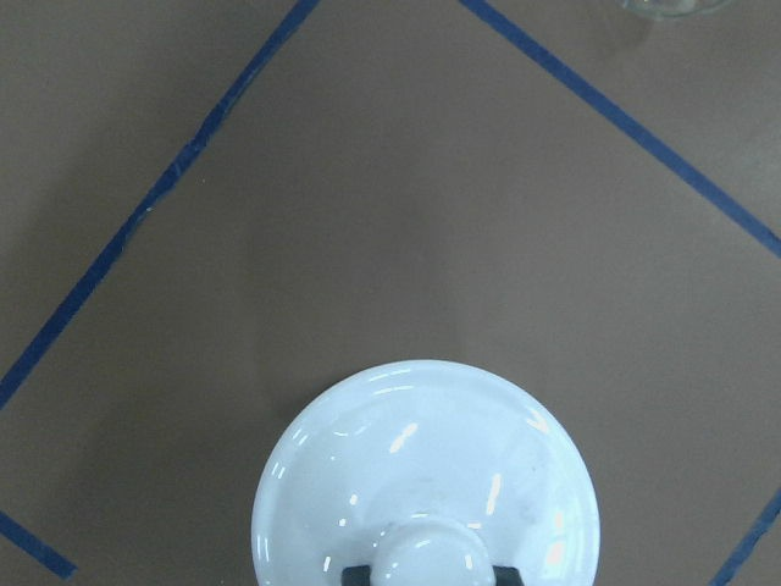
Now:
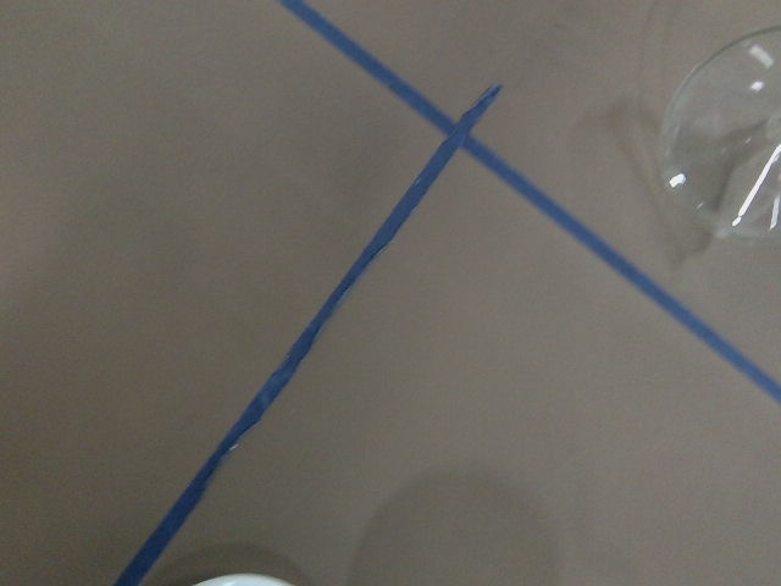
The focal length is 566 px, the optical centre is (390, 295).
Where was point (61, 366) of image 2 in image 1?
out of view
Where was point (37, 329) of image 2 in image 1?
out of view
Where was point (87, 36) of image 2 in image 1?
out of view
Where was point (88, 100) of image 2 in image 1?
out of view
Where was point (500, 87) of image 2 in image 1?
out of view
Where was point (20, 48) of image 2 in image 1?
out of view
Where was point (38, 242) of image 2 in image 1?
out of view
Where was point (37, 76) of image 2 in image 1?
out of view
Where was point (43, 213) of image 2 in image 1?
out of view
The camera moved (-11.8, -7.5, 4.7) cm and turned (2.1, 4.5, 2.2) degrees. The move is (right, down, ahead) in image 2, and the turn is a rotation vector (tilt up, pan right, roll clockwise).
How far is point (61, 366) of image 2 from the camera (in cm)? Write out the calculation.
Same point in image 1: out of view, so can't triangulate
Depth by eye ≈ 28.4 cm
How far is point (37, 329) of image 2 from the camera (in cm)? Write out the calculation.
Same point in image 1: out of view, so can't triangulate
Depth by eye ≈ 28.4 cm
